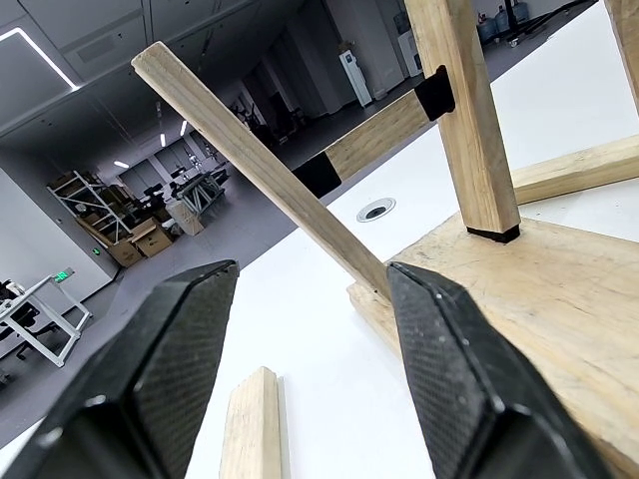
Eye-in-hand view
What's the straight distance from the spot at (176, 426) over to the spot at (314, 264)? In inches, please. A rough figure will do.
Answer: 13 inches
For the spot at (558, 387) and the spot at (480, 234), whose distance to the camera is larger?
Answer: The spot at (480, 234)
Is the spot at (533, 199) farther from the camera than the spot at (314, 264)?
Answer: Nope
